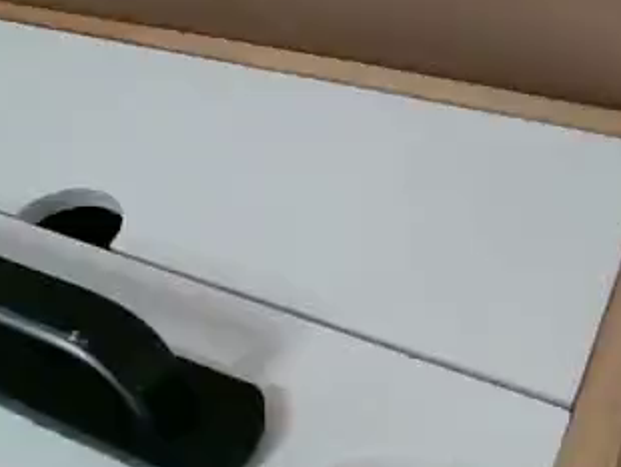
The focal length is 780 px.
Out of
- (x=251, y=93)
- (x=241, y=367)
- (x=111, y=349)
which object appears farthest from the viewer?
(x=251, y=93)

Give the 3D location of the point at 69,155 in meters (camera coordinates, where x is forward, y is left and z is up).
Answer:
(0.269, 0.083, 0.027)

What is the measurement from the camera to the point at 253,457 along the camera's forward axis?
0.177 m

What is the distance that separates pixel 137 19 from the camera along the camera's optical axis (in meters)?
0.334

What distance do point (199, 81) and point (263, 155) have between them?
0.178ft

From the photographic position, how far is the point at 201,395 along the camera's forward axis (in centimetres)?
18.5

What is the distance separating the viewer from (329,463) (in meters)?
0.173

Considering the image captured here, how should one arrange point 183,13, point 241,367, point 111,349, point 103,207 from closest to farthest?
point 111,349
point 241,367
point 103,207
point 183,13

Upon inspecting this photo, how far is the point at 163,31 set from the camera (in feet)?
1.047

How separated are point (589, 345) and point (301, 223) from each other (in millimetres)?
88

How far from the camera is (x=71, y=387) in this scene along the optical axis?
0.189m

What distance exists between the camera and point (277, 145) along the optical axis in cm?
25.7

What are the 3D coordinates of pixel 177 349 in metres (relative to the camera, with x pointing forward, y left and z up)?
(0.202, 0.034, -0.030)

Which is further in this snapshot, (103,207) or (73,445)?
(103,207)

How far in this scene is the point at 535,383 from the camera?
7.10 inches

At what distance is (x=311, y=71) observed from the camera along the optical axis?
283 mm

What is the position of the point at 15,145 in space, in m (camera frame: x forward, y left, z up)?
(0.278, 0.105, 0.031)

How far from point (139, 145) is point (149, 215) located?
0.037 meters

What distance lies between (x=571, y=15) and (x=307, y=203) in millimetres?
99

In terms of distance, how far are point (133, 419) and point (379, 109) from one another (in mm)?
136

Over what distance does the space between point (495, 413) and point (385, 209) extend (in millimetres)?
74

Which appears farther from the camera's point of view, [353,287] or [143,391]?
[353,287]

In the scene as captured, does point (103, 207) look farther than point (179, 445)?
Yes
